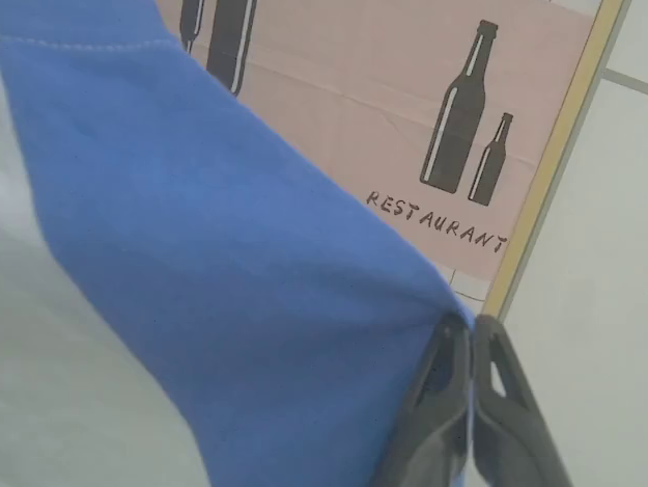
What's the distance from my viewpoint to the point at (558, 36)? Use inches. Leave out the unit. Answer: 20.4
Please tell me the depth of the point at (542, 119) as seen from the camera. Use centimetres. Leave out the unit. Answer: 54.7
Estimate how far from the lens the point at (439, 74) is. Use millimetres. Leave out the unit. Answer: 565
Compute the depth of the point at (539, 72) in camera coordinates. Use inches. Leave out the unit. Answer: 21.0
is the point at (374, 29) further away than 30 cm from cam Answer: yes
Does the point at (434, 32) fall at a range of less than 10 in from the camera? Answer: no
